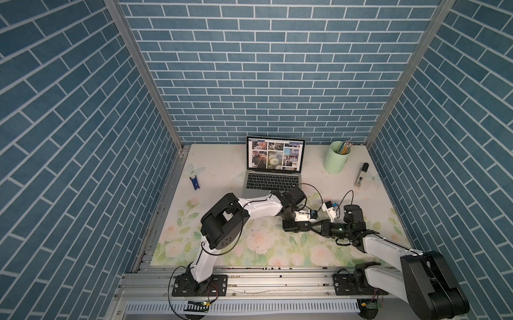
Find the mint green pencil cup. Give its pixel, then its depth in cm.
(334, 163), 105.5 cm
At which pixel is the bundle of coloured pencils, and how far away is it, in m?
(345, 148), 1.005 m
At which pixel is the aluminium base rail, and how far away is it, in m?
(256, 282), 0.768 m
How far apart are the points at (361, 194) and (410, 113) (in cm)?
44.7
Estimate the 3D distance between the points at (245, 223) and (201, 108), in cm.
76.6
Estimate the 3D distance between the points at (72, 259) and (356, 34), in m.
1.245
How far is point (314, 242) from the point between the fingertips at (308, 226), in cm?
8.1
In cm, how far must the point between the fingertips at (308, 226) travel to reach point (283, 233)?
11.8
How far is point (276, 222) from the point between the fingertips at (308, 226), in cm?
15.2
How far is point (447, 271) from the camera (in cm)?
43.9
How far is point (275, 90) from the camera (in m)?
0.978
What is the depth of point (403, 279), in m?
0.461
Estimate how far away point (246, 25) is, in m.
0.768
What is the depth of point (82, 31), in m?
0.605
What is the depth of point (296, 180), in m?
1.057
